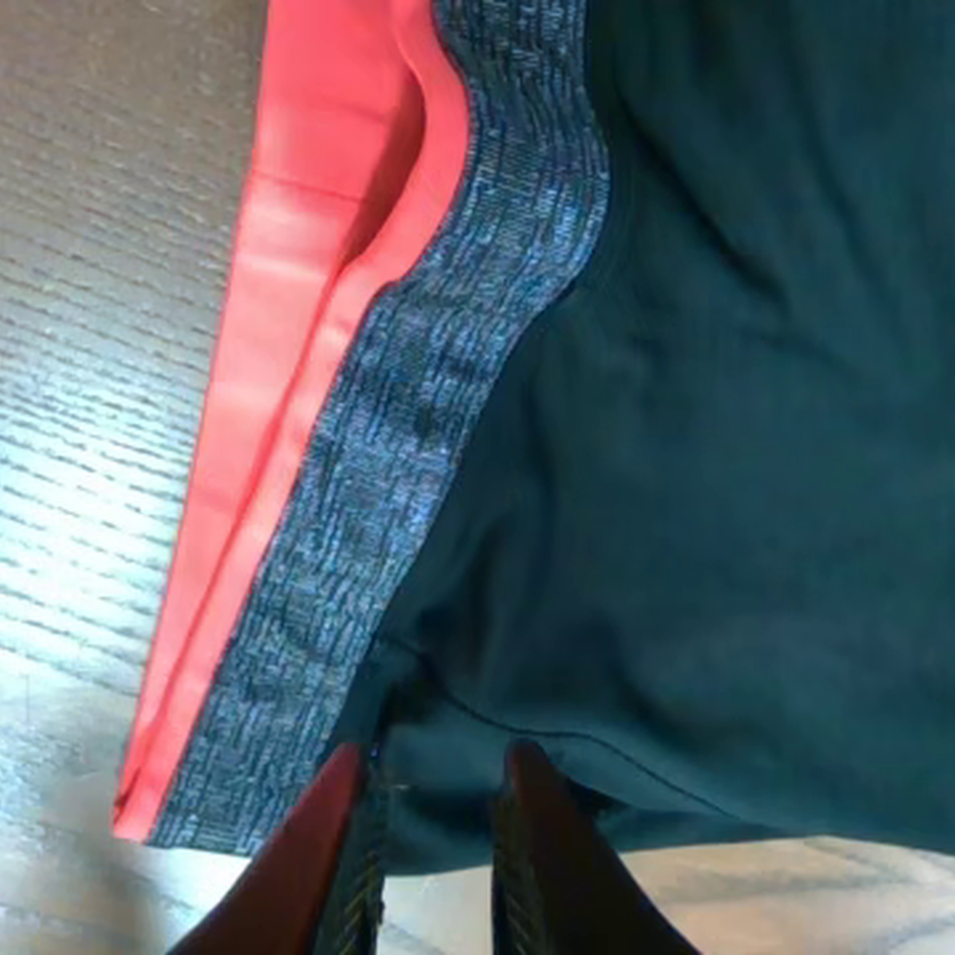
Does aligning the hand with the black fabric at [842, 566] involve moving right?

Yes

